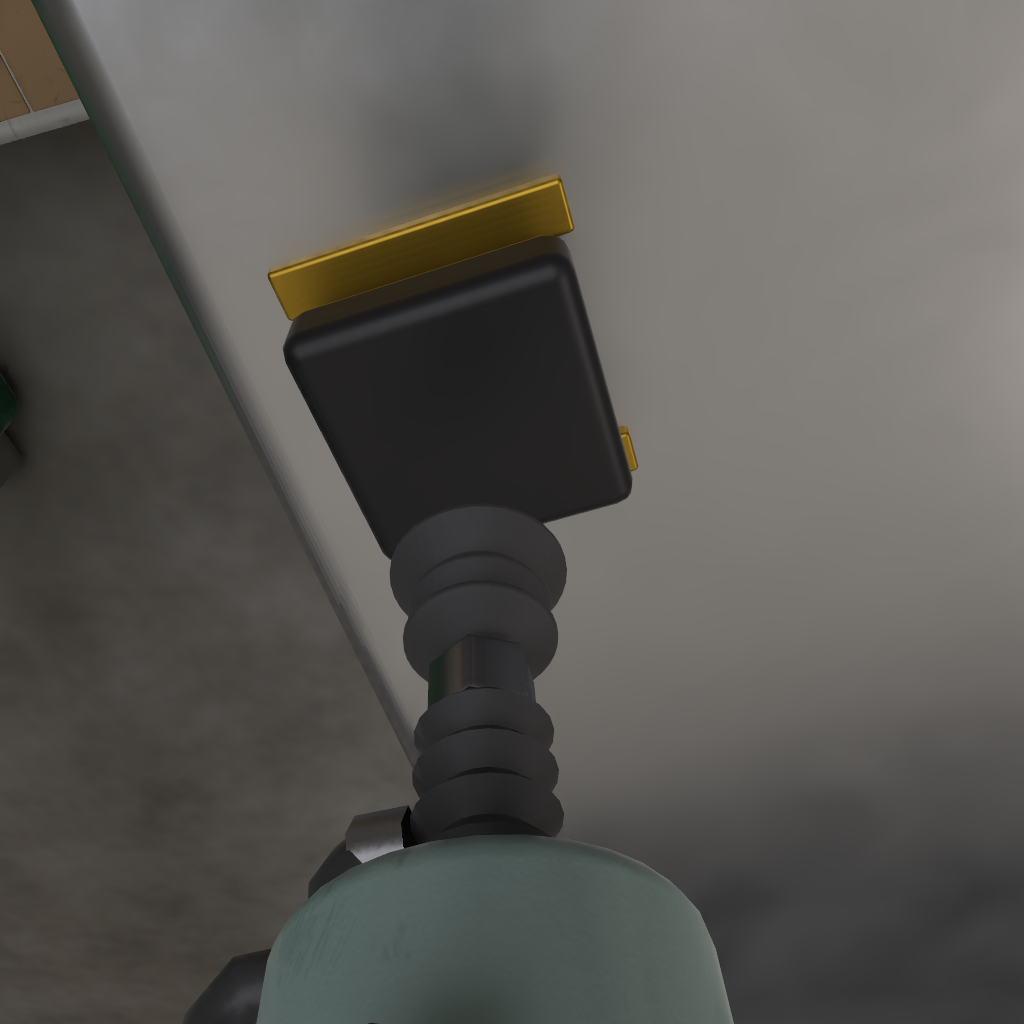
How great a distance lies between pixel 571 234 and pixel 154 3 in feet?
0.251

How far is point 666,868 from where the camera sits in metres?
0.285

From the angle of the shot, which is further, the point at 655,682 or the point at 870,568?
the point at 655,682

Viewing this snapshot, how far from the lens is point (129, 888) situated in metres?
1.748

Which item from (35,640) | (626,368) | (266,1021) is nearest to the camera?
(266,1021)

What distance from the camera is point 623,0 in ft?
0.461

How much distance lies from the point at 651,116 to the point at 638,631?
121mm

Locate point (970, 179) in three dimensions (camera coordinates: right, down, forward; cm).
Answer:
(8.3, -6.0, 16.0)

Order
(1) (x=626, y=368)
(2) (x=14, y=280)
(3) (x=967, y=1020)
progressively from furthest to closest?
(2) (x=14, y=280) > (3) (x=967, y=1020) > (1) (x=626, y=368)

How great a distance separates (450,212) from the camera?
0.156 metres

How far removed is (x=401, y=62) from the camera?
14.4 cm

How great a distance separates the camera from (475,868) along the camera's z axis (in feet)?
0.217

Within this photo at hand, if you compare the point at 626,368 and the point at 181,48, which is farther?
the point at 626,368

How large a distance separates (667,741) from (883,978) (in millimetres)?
174

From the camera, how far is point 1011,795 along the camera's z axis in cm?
27.1

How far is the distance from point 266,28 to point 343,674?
1.349 meters

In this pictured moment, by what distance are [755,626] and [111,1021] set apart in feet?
7.845

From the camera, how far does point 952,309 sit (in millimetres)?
175

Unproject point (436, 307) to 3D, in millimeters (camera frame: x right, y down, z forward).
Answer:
(-12, -34, 144)

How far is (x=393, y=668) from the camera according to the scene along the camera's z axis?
0.741 feet

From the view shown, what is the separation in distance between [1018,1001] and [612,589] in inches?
11.31

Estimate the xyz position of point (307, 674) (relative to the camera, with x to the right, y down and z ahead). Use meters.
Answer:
(-0.330, 0.262, 1.421)
